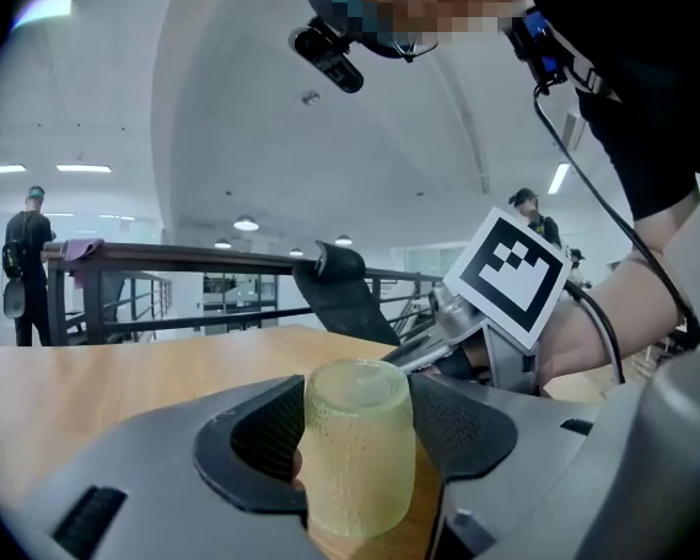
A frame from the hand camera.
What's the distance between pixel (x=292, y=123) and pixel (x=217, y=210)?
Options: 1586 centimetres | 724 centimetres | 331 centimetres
331 centimetres
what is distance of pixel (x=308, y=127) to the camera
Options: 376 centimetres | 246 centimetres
246 centimetres
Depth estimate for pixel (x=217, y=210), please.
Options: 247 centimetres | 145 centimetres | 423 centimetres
423 centimetres
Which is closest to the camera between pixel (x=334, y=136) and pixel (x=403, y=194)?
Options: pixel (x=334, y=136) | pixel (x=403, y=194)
pixel (x=334, y=136)
